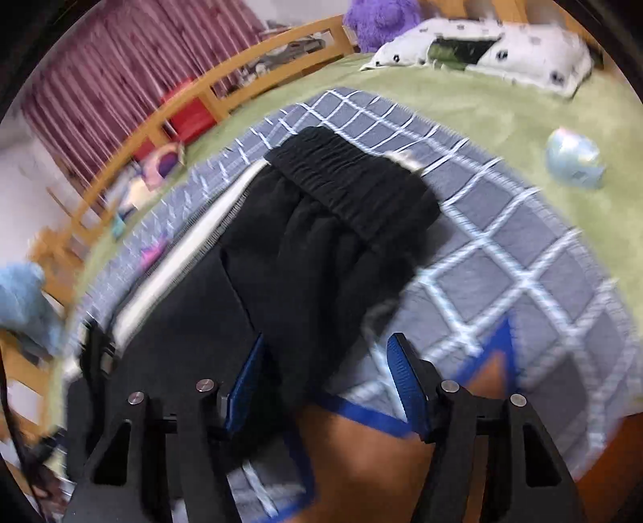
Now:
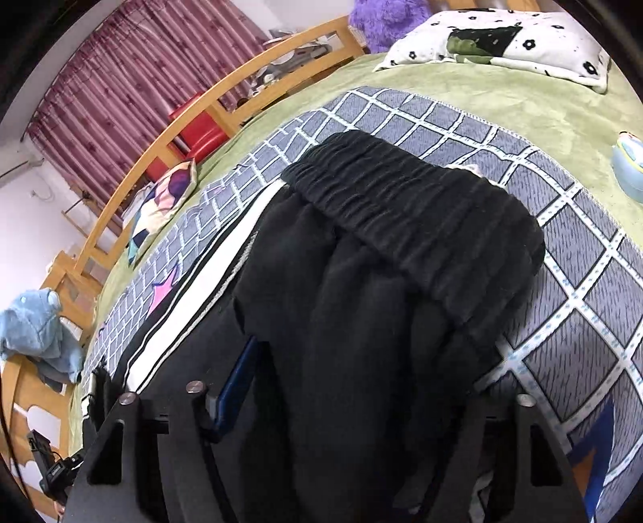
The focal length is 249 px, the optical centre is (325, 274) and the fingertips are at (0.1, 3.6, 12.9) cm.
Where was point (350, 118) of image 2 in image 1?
[325, 113]
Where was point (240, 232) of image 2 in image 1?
[231, 196]
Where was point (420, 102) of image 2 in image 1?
[383, 103]
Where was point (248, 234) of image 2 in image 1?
[237, 198]
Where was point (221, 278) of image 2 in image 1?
[212, 232]
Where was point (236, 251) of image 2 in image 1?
[226, 211]
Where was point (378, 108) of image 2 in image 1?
[349, 107]
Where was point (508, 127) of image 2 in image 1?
[450, 125]
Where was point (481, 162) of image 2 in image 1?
[418, 150]
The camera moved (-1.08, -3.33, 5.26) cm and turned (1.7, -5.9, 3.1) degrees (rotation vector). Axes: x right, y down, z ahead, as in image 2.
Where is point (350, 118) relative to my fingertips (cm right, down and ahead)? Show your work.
In image 1: (325, 113)
Lens distortion: too large to triangulate
Estimated depth ≈ 25.7 cm
Right of the camera ≈ 3.0 cm
Down from the camera ≈ -18.9 cm
Offset = (right, down, depth) - fingertips = (3.0, -18.9, 25.7) - (0.1, 3.6, 12.9) = (2.9, -22.5, 12.8) cm
Is that point where the fingertips would close? no
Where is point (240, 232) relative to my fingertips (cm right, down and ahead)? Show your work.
In image 1: (231, 196)
Lens distortion: too large to triangulate
Estimated depth ≈ 15.8 cm
Right of the camera ≈ -5.7 cm
Down from the camera ≈ -2.8 cm
Offset = (right, down, depth) - fingertips = (-5.7, -2.8, 15.8) - (0.1, 3.6, 12.9) = (-5.8, -6.4, 2.9) cm
Is that point where the fingertips would close? no
